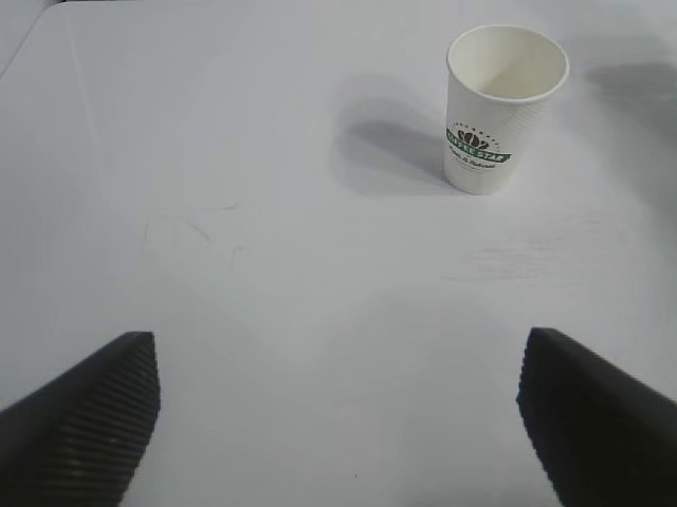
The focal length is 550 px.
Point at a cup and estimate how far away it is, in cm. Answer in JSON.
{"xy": [505, 106], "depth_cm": 37.3}
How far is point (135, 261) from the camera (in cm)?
45.0
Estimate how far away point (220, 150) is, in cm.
52.0
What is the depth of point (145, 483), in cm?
35.3
